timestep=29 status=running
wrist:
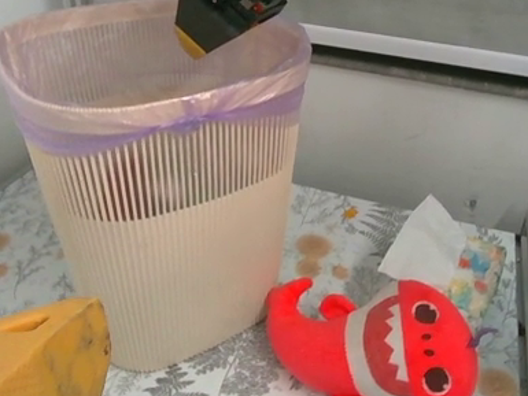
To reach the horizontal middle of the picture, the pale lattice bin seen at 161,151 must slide right.
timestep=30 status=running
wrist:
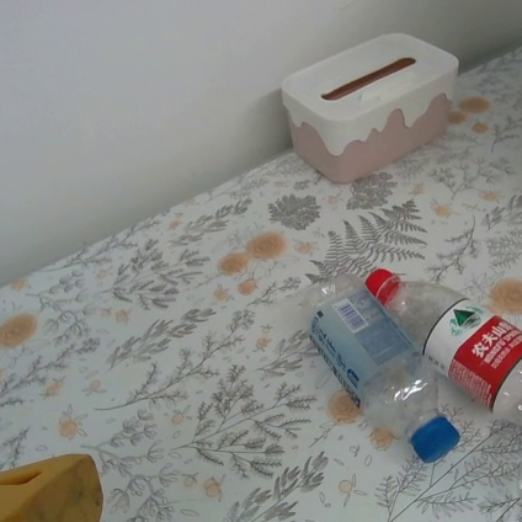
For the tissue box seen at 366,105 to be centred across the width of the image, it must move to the left.
